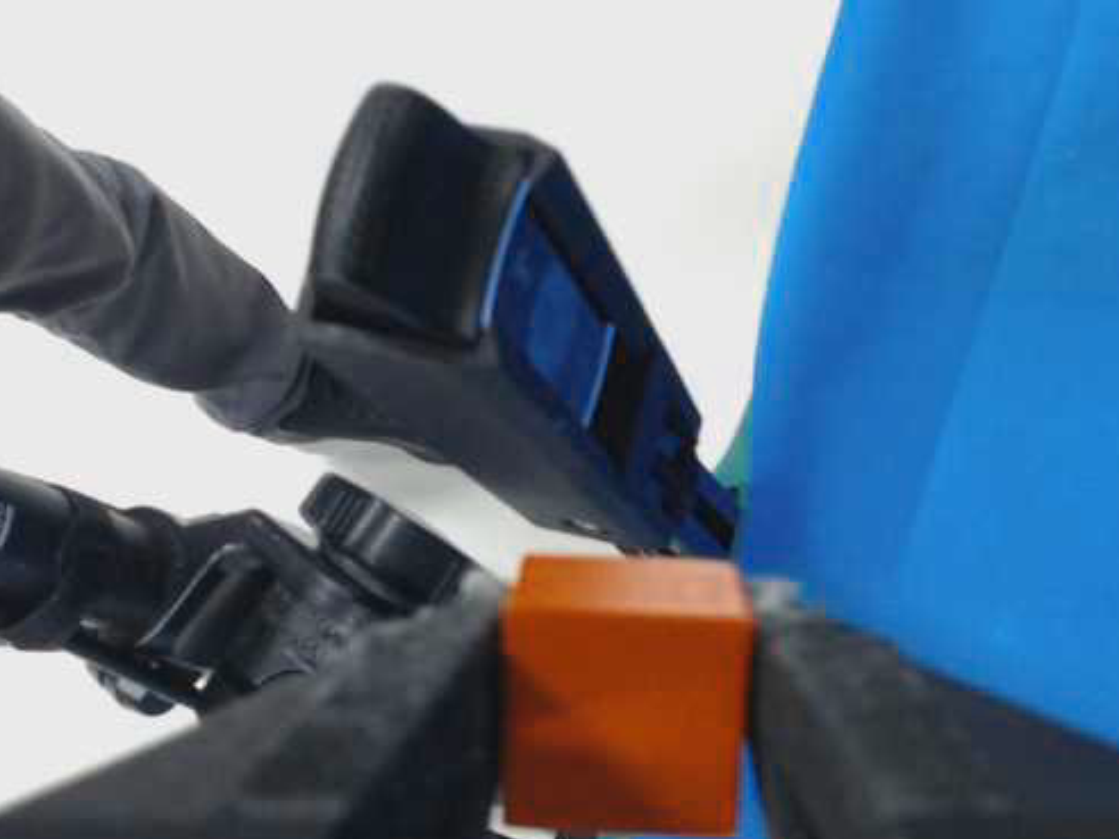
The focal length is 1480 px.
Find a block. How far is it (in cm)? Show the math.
Location: (626, 653)
Opposite edges: (622, 830), (630, 560)
Apparent size = √((630 - 622)² + (830 - 560)²) = 270 px
Real size ≈ 2.8 cm
Distance from the camera = focal length × real size / apparent size = 1480 × 2.8 / 270 = 15.3 cm
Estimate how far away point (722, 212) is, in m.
1.294
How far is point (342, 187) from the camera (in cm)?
17.3
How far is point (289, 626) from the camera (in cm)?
28.5
